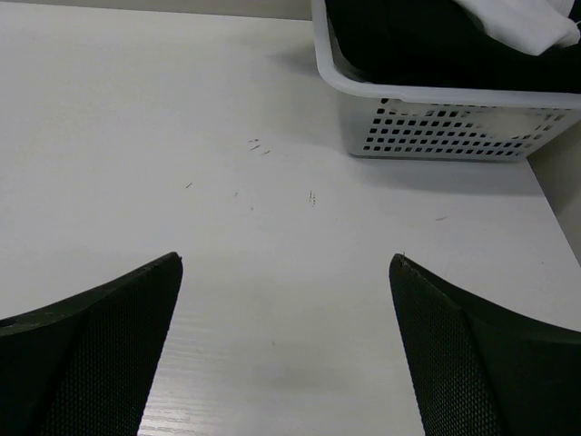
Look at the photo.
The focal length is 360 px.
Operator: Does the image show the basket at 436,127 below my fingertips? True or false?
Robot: False.
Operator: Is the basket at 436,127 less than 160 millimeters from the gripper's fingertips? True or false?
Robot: False.
